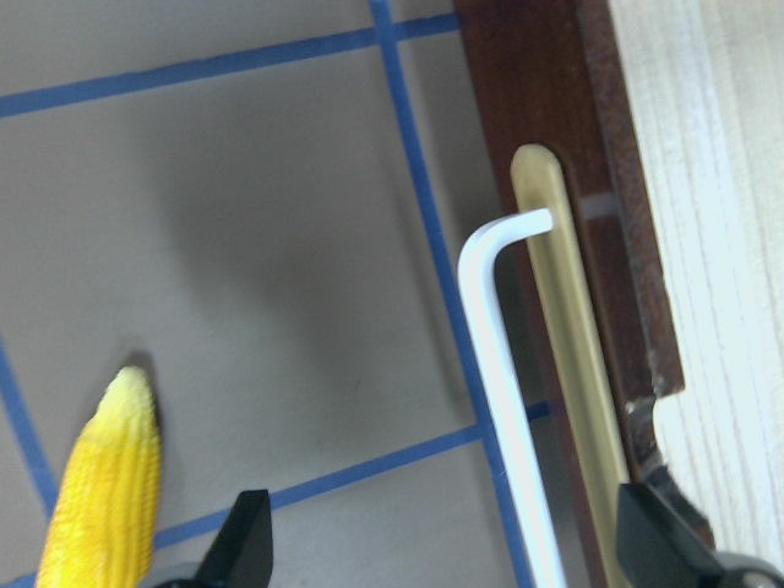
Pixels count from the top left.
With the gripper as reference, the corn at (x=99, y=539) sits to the left.
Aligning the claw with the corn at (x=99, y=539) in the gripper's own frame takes 15.2cm to the left and 6.8cm down.
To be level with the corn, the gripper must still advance 9.7cm.
